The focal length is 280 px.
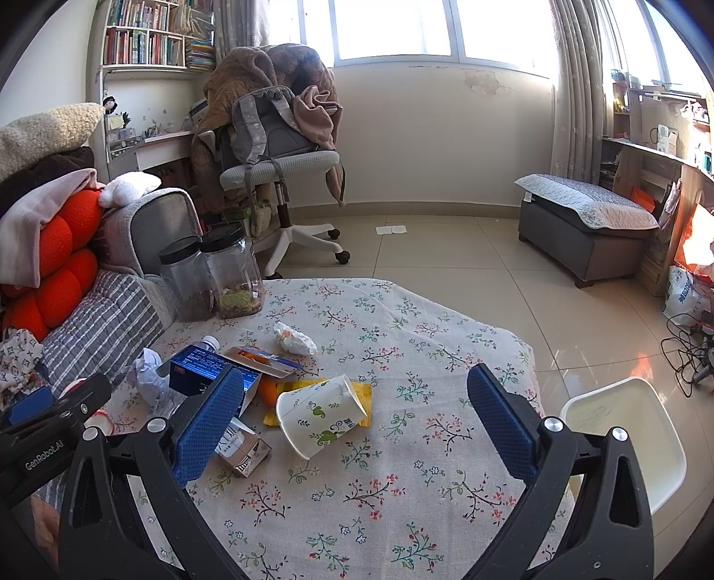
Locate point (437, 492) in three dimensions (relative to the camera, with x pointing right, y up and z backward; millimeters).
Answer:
(77, -194, -206)

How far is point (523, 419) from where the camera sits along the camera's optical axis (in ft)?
0.216

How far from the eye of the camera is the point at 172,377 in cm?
26.7

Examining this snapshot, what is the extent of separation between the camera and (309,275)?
1158mm

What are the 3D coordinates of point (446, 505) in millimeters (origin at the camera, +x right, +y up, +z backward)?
(84, -202, -192)

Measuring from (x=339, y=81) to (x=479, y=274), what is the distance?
56.56 inches

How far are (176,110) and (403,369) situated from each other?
1959 millimetres

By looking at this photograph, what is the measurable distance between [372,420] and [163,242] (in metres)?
0.547

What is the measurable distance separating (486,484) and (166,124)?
1899 millimetres

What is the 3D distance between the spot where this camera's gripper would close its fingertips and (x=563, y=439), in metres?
0.096

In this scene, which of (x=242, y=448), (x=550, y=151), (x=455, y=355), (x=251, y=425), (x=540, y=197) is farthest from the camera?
(x=550, y=151)

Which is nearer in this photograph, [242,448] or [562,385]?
[242,448]

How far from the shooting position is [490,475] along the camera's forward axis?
0.207m

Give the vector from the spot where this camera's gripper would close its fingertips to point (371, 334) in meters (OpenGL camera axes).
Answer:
(0.021, -0.030, -0.297)

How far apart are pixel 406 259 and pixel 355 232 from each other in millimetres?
460

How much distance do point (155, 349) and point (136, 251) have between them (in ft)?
0.656

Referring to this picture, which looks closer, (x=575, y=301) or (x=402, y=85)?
(x=575, y=301)

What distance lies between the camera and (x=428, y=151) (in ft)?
5.057

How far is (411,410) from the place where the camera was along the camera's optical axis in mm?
297

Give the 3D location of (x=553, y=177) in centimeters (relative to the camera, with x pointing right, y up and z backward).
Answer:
(100.2, 58.2, -105.2)

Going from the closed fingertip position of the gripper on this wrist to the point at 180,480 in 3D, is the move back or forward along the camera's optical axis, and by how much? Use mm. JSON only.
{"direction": "back", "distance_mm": 80}

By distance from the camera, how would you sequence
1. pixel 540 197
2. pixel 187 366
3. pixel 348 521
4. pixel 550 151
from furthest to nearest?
pixel 550 151, pixel 540 197, pixel 187 366, pixel 348 521

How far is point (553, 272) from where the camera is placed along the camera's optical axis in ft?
3.298

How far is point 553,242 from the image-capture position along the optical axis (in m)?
1.020

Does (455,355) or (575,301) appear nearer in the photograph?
(455,355)

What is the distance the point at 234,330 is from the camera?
18.16 inches

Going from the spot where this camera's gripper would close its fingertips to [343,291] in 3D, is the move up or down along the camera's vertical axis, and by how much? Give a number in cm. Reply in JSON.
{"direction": "up", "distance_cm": 3.8}
